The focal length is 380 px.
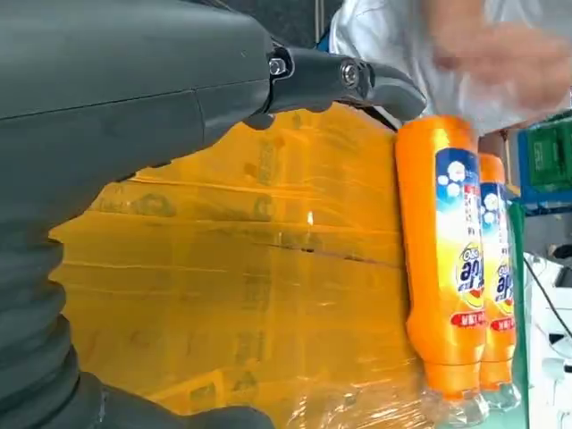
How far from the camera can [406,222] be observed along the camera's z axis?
14.68 inches

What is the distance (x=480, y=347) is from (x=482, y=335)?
11mm

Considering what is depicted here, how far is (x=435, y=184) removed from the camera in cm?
35.3

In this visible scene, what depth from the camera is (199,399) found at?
22.9cm

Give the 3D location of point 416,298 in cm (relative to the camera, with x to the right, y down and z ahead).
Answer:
(12.6, 8.2, 36.0)

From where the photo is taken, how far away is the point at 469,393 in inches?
13.85

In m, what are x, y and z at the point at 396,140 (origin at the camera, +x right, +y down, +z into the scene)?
(0.115, -0.077, 0.390)

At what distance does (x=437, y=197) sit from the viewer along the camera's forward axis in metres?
0.351

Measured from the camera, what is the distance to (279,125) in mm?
294

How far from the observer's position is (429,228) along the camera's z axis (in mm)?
352

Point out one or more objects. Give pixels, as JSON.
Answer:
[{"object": "yellow sheet", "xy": [245, 295]}]

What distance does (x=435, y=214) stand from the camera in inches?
13.78

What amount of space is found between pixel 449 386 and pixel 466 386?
17 millimetres
